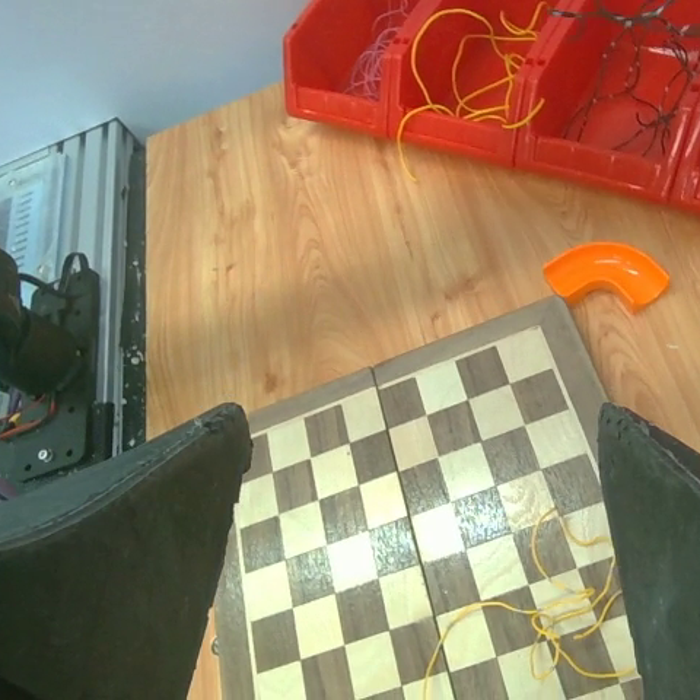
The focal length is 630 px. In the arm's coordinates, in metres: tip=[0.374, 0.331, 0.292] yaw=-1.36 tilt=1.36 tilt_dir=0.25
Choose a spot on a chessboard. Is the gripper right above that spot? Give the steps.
Chessboard: at (419, 516)
Where the gripper would land: (529, 570)
Gap right in the picture ≈ -0.067 m
Gap up in the picture ≈ 0.035 m
Picture right, in the arm's axes = (cos(yaw), sin(yaw)) = (cos(-1.36), sin(-1.36)) = (0.209, -0.978)
Picture up, in the arm's axes = (-sin(yaw), cos(yaw)) = (0.978, 0.209)
Move = gap right × picture right + gap up × picture up = -0.067 × (0.209, -0.978) + 0.035 × (0.978, 0.209) = (0.020, 0.073) m
Goal = tip + move = (0.374, 0.331) + (0.020, 0.073) = (0.394, 0.404) m
Distance to move = √(0.020² + 0.073²) = 0.076 m
Lined up (within 0.02 m)? 0.076 ≥ 0.02, so no
